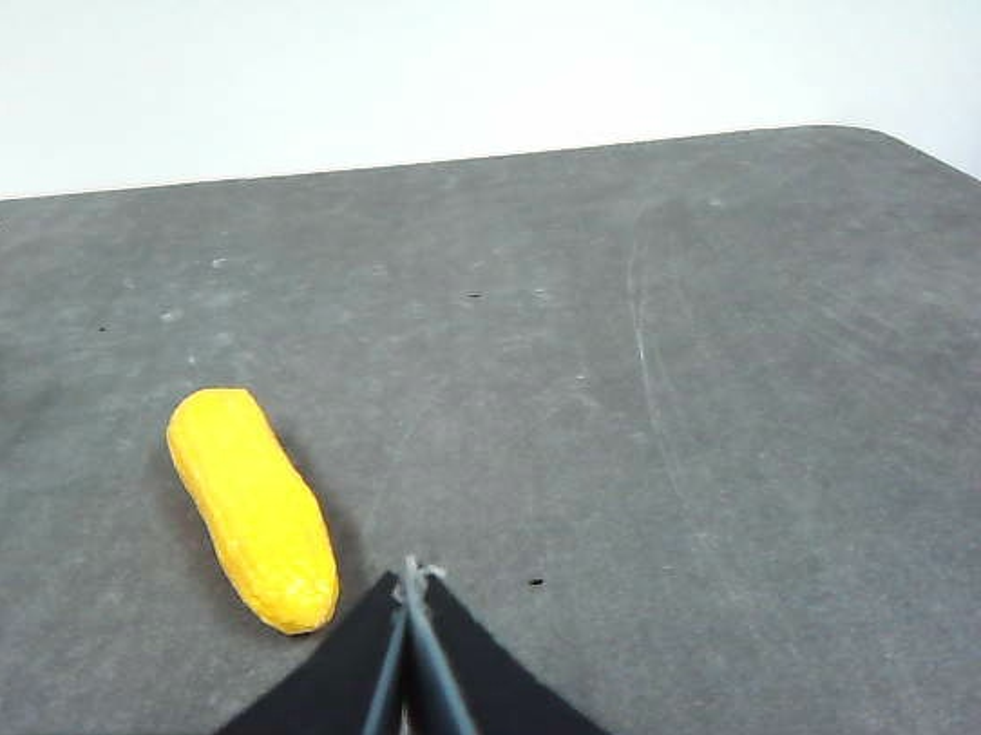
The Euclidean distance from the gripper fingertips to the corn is 16.0 centimeters.
